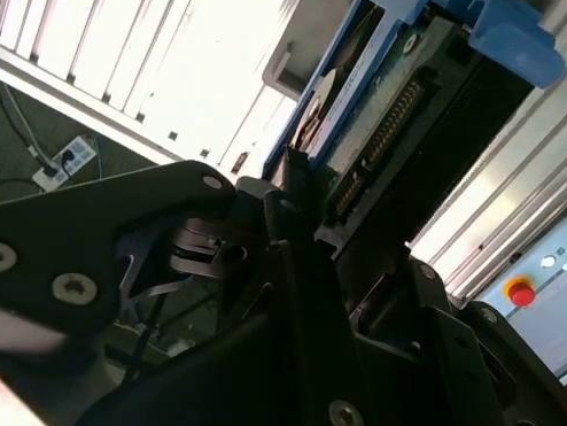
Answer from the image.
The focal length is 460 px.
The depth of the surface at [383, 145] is 4 in.
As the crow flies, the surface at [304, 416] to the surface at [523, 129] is 21 in.
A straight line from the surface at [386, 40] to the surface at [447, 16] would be 1 in long.
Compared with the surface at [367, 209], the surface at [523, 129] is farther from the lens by 15 in.
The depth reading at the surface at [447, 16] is 5 in.
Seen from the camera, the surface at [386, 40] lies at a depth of 5 in.
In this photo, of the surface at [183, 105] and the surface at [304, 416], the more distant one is the surface at [183, 105].
